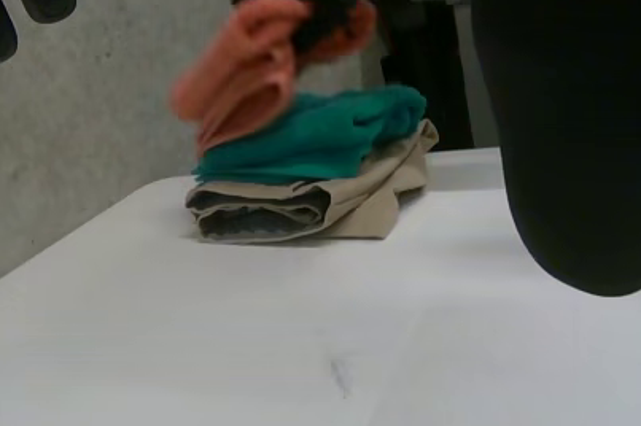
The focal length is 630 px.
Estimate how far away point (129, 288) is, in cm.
62.6
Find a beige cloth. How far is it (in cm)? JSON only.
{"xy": [350, 207], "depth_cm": 58.6}
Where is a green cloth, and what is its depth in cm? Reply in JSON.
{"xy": [322, 139], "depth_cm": 59.0}
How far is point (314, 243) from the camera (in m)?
0.60
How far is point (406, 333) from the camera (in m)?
0.43
